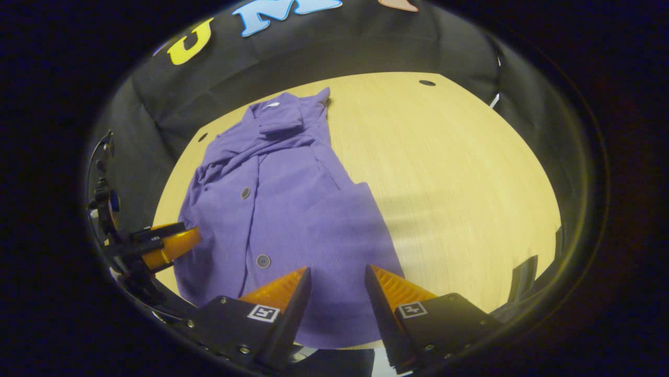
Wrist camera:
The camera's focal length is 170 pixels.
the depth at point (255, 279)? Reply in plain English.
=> The image puts point (255, 279) at a depth of 165 mm.
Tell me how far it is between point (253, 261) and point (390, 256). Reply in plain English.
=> From point (253, 261) to point (390, 256) it is 163 mm.
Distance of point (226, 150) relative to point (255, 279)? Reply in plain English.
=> From point (255, 279) to point (226, 150) it is 276 mm.
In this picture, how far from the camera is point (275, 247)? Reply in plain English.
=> Measured from the camera, point (275, 247) is 183 mm away.
